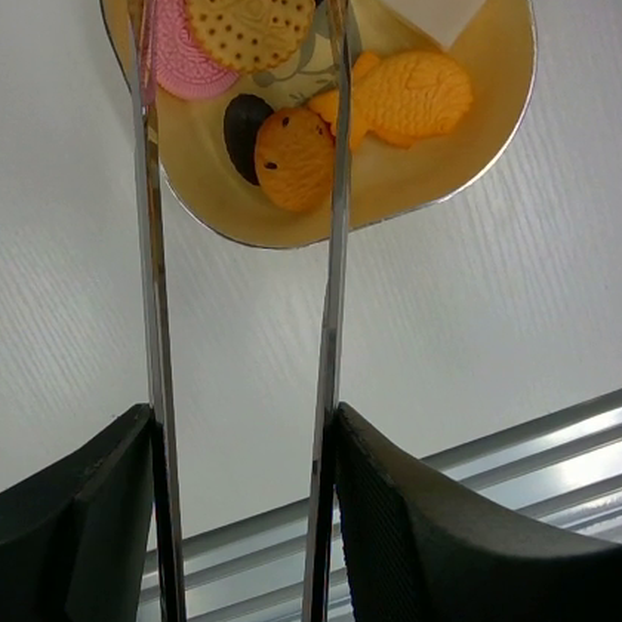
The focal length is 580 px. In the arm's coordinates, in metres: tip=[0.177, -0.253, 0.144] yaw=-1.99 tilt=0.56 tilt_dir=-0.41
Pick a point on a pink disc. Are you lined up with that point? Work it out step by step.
Pink disc: pixel (188, 71)
Spot straight below the gripper: (246, 297)
Error right in the image ~ -0.022 m
Error up in the image ~ 0.096 m
Image right, in the arm's axes = (cos(yaw), sin(yaw)) = (cos(-1.99), sin(-1.99)) = (-0.407, -0.913)
Image up, in the arm's axes = (-sin(yaw), cos(yaw)) = (0.913, -0.407)
Move = error right * image right + error up * image up = -0.022 * (-0.407, -0.913) + 0.096 * (0.913, -0.407) = (0.097, -0.019) m
New position = tip + move = (0.177, -0.253) + (0.097, -0.019) = (0.274, -0.272) m
Distance to move = sqrt(0.097**2 + (-0.019)**2) = 0.099 m
Lined up (within 0.02 m)? 0.099 >= 0.02, so no
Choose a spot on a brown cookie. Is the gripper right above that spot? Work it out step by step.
Brown cookie: pixel (293, 141)
Spot straight below the gripper: (246, 297)
Error right in the image ~ 0.019 m
Error up in the image ~ 0.070 m
Image right, in the arm's axes = (cos(yaw), sin(yaw)) = (cos(-1.99), sin(-1.99)) = (-0.407, -0.913)
Image up, in the arm's axes = (-sin(yaw), cos(yaw)) = (0.913, -0.407)
Move = error right * image right + error up * image up = 0.019 * (-0.407, -0.913) + 0.070 * (0.913, -0.407) = (0.056, -0.046) m
New position = tip + move = (0.177, -0.253) + (0.056, -0.046) = (0.233, -0.299) m
Distance to move = sqrt(0.056**2 + (-0.046)**2) = 0.072 m
Lined up (within 0.02 m)? 0.072 >= 0.02, so no
